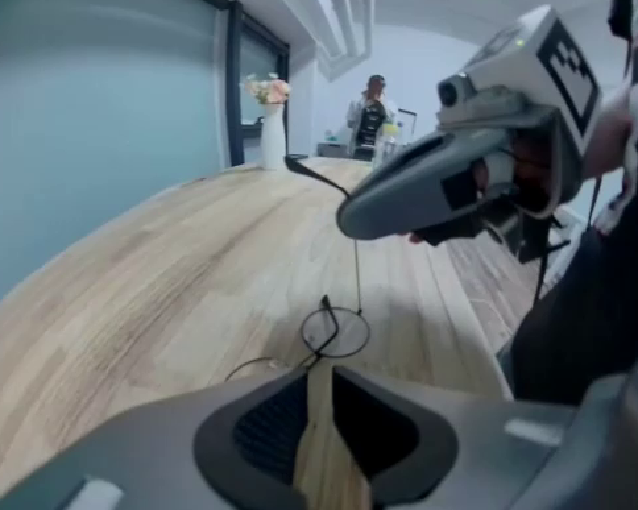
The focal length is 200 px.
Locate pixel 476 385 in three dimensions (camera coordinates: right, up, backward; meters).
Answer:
(0.121, -0.098, -0.110)

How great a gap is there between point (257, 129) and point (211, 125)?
56.4 centimetres

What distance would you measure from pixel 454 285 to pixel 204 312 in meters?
0.274

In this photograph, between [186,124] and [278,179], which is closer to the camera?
[278,179]

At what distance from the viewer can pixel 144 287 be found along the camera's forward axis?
186 millimetres

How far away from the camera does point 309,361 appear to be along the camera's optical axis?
0.134m

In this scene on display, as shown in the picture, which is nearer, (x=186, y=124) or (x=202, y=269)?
(x=202, y=269)

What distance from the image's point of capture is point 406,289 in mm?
204

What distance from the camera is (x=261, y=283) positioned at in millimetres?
203

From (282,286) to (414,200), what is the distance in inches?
5.89

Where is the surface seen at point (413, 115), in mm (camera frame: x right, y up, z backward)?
(1150, 1744, -2077)

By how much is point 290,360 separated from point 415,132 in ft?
10.712

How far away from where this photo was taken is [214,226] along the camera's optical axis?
318 millimetres

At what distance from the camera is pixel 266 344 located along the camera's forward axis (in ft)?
0.473

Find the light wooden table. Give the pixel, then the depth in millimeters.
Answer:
(148, 283), 191 millimeters

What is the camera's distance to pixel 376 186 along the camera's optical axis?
10.5 cm

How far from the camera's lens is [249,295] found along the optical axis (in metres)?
0.188

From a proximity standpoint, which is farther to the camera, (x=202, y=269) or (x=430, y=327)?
(x=202, y=269)
